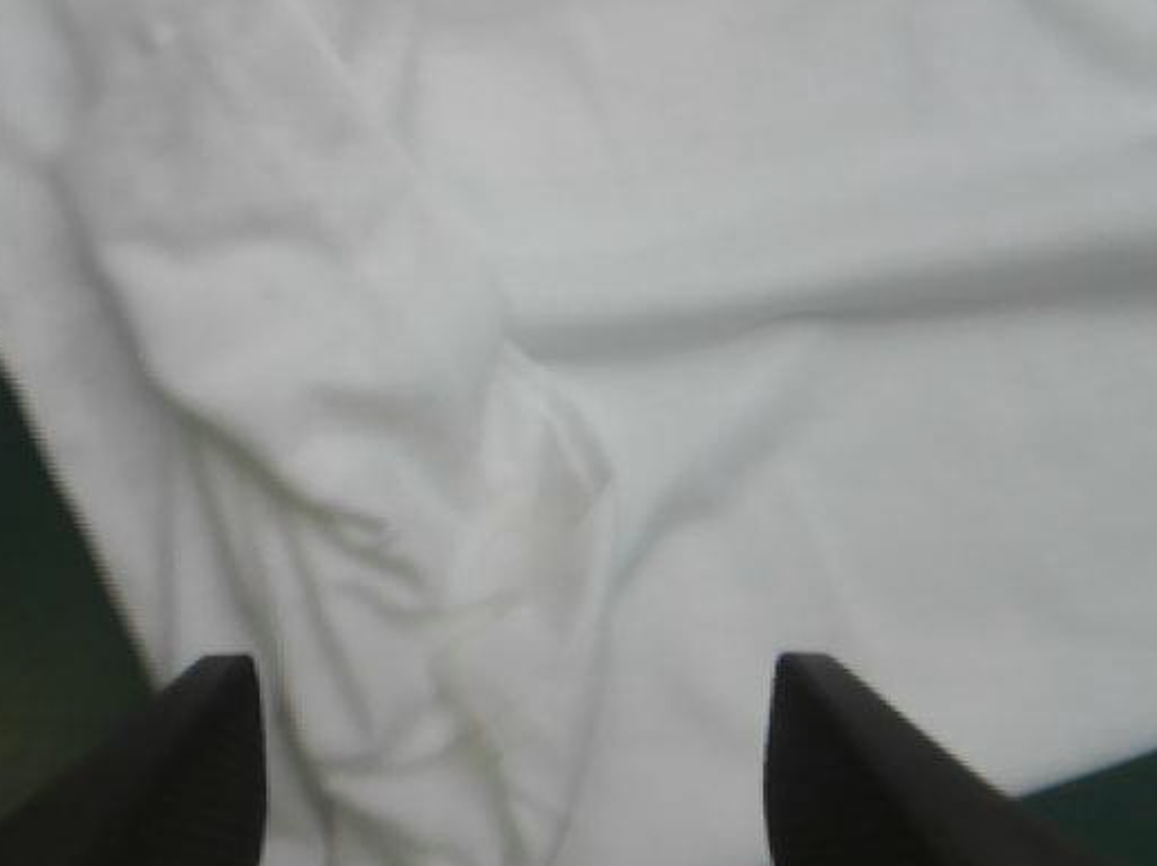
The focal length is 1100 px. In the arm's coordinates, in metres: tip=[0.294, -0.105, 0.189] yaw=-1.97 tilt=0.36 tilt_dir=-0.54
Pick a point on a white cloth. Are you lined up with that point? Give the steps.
White cloth: pixel (518, 345)
Where the gripper would land: (493, 588)
Gap right in the image ≈ 0.007 m
Gap up in the image ≈ 0.052 m
Image right, in the arm's axes = (cos(yaw), sin(yaw)) = (cos(-1.97), sin(-1.97)) = (-0.389, -0.921)
Image up, in the arm's axes = (-sin(yaw), cos(yaw)) = (0.921, -0.389)
Move = gap right * image right + gap up * image up = 0.007 * (-0.389, -0.921) + 0.052 * (0.921, -0.389) = (0.045, -0.027) m
Target = tip + move = (0.294, -0.105) + (0.045, -0.027) = (0.339, -0.132) m
Distance to move = sqrt(0.045^2 + (-0.027)^2) = 0.052 m
Lined up (within 0.02 m)? 0.052 >= 0.02, so no
